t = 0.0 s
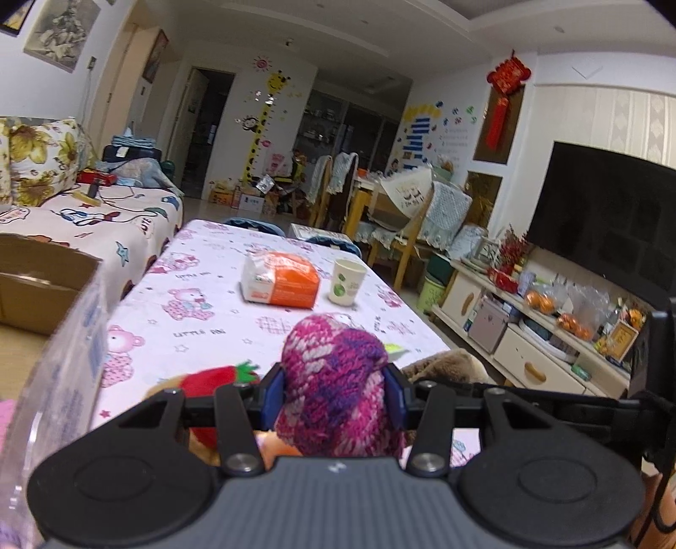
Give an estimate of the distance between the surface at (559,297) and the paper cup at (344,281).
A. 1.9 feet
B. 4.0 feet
B.
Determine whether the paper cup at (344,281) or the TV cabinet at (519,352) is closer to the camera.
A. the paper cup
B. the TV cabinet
A.
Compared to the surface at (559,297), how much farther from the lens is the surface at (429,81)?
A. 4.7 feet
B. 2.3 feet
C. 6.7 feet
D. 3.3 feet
A.
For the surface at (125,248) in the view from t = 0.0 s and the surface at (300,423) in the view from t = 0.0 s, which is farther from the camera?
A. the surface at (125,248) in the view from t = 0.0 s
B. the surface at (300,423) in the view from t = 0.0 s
A.
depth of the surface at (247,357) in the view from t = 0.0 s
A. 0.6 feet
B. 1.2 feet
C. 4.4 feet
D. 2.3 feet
B.
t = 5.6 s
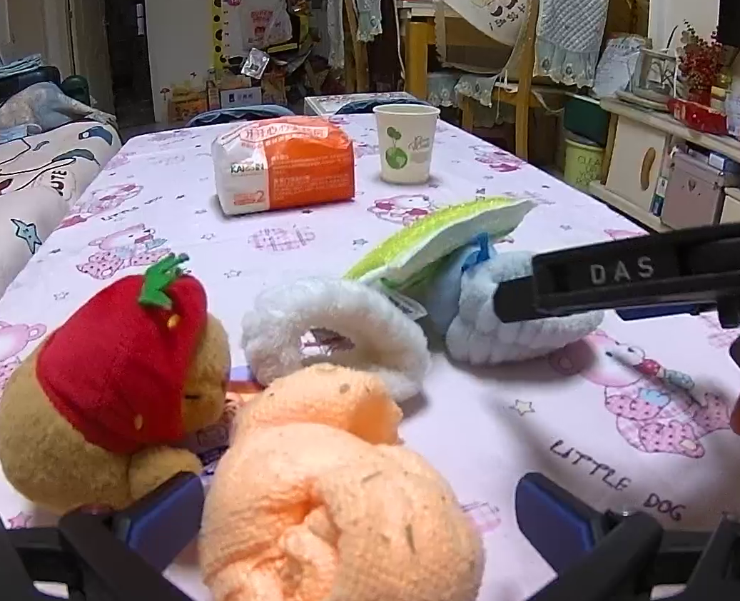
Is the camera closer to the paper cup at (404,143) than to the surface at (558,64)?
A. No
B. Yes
B.
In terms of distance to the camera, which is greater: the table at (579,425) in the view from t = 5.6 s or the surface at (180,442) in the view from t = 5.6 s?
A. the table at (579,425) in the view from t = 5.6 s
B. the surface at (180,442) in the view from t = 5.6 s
A.
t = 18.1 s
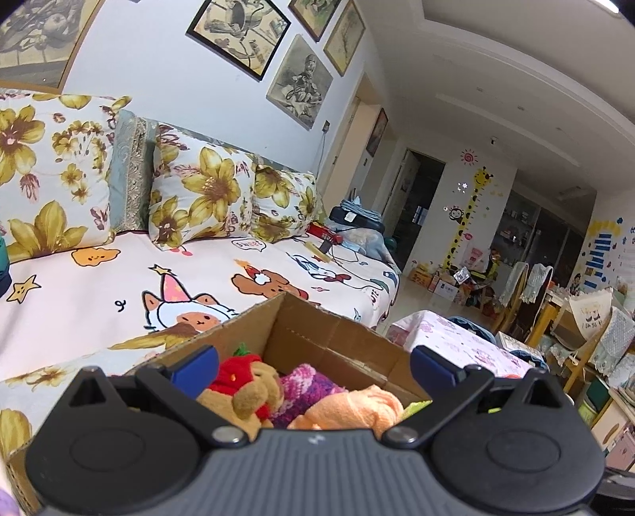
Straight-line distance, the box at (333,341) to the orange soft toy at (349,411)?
0.3 feet
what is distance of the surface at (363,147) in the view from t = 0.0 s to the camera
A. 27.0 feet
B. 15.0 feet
B.
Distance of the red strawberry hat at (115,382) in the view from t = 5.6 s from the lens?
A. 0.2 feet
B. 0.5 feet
B.
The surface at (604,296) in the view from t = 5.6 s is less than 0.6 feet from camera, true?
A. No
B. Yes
B.
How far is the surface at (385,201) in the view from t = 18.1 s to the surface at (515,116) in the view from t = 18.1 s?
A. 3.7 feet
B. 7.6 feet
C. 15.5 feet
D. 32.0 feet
B.
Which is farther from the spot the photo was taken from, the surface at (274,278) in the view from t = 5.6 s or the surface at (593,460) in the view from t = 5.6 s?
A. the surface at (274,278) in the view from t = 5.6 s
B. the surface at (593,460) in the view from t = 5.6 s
A.
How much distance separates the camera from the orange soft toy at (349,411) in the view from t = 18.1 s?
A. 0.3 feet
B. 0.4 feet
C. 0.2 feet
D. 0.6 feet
D.
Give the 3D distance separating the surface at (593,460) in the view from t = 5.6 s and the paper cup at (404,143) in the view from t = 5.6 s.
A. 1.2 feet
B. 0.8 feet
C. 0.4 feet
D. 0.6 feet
A.
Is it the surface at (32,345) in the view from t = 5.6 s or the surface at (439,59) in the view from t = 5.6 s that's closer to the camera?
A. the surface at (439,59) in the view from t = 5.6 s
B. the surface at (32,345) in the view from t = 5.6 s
B.
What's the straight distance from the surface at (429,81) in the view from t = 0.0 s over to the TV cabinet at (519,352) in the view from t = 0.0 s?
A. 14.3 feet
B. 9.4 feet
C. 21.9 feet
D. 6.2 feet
B.
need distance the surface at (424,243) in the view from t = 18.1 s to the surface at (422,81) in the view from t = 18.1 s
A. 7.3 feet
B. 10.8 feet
A.
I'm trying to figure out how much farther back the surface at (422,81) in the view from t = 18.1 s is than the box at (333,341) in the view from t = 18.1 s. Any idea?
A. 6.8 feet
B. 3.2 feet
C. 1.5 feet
A.
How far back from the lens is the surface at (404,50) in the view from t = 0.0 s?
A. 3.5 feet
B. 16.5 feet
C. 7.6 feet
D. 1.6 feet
C.
